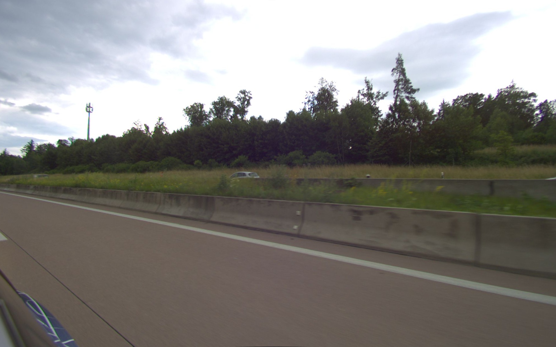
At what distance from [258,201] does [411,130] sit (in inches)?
1426

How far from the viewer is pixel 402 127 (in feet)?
126

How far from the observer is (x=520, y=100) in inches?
2880

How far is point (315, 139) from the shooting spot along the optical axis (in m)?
49.7

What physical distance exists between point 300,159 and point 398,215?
127ft

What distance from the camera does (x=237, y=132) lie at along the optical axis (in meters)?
65.8

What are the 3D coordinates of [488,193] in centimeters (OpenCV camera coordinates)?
(476, 46, 640)

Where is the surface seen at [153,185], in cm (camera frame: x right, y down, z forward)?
(-568, 58, 1366)

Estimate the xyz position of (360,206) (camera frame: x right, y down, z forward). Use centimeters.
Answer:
(182, 70, 606)

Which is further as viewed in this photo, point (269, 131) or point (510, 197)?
point (269, 131)

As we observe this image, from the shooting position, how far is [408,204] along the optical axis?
6.16 m

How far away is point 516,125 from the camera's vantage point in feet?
153

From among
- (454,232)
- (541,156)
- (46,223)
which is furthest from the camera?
(541,156)

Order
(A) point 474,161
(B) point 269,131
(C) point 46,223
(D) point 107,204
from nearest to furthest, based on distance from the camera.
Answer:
(C) point 46,223 → (D) point 107,204 → (A) point 474,161 → (B) point 269,131

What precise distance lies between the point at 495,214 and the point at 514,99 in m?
92.0

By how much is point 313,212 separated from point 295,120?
45491 mm

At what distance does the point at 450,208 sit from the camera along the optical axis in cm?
542

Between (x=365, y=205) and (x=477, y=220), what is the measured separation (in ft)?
6.50

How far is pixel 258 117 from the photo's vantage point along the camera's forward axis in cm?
6655

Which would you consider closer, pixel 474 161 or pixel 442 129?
pixel 474 161

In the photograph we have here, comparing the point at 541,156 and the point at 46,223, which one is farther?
the point at 541,156

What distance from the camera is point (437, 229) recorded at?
505 cm

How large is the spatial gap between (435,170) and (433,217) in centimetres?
2911
